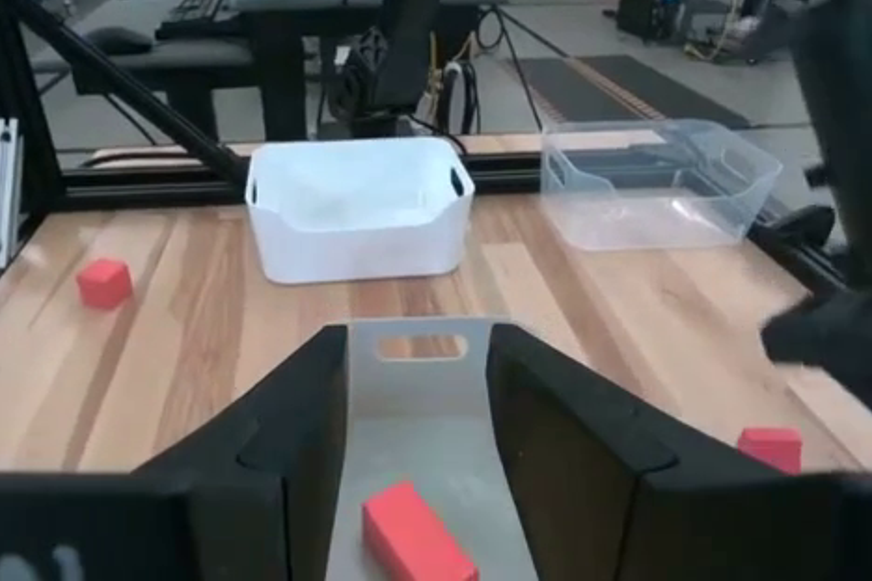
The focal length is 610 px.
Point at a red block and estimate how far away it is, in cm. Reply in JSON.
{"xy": [103, 280], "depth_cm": 49.3}
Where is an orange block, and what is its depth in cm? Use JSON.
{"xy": [770, 444], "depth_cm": 34.6}
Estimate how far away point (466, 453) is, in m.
0.374
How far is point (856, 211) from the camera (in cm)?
26.0
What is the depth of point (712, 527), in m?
0.047
